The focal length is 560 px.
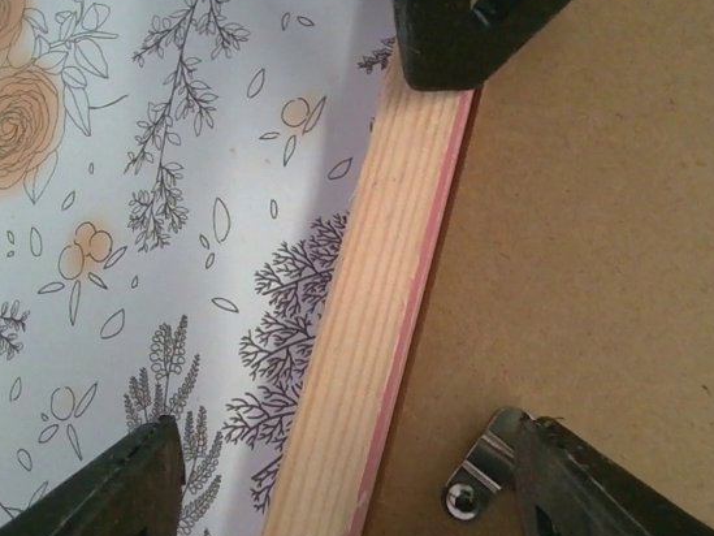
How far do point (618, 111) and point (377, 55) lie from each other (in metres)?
0.054

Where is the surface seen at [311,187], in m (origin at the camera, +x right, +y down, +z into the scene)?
(-0.011, -0.019, 0.131)

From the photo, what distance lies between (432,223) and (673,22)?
6.3 centimetres

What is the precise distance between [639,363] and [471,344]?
0.096 feet

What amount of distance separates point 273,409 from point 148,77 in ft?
0.311

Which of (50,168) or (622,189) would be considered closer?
(622,189)

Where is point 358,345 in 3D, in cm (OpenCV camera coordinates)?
(0.0, 1.4, 10.2)

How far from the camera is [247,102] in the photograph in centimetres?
13.9

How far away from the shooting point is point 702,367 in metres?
0.098

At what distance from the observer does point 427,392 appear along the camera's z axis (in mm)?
112

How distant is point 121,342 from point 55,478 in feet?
0.123

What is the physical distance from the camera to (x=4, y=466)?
0.143 metres

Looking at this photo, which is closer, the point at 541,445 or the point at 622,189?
the point at 541,445

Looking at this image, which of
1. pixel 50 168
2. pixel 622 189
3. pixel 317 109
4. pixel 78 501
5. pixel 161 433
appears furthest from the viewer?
pixel 50 168

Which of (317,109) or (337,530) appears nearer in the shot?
(337,530)

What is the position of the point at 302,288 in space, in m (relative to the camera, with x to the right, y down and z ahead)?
(-0.013, 0.005, 0.128)

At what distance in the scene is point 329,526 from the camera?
0.098 m

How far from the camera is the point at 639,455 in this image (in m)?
0.099

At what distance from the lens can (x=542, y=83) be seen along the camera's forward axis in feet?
0.380

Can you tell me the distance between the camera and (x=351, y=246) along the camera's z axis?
0.105 metres

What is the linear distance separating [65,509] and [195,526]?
2.76 inches

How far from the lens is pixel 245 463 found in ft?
0.411

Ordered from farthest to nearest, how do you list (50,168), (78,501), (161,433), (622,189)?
1. (50,168)
2. (622,189)
3. (161,433)
4. (78,501)
